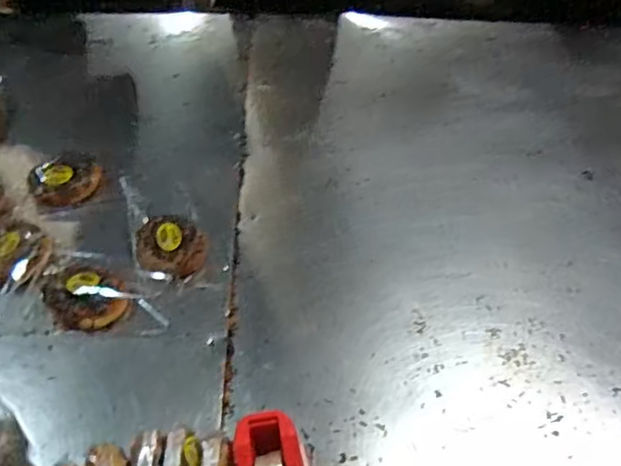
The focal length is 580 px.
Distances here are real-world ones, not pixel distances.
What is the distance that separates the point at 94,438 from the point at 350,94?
0.72 m

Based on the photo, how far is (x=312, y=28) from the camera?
122.9cm

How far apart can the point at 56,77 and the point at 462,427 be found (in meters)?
0.91

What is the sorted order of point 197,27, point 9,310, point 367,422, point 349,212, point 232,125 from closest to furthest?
point 367,422, point 9,310, point 349,212, point 232,125, point 197,27

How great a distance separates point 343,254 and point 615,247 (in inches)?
15.93

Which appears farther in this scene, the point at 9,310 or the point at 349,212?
the point at 349,212

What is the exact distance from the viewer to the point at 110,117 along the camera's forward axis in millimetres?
1008

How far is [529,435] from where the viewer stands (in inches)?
26.11

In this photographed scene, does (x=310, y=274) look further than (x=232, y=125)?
No

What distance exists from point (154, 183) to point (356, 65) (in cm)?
47.4

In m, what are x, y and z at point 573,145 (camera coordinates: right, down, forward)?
(0.455, -0.151, 0.998)

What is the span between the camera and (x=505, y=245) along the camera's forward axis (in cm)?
85.1

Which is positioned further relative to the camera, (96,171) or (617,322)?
(96,171)

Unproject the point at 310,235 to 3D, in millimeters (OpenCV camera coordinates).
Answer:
(1, 4, 850)

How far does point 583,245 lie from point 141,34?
3.020 feet

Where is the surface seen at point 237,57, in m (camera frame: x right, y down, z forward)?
(-0.146, -0.348, 1.144)

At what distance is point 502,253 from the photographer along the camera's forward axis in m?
0.84

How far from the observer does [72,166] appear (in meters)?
0.88

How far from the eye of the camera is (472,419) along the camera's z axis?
0.67m

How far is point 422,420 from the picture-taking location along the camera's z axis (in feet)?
2.21

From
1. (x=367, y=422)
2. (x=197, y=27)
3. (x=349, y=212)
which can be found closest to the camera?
(x=367, y=422)

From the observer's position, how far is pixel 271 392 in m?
0.70

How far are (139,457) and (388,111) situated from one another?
71.9cm
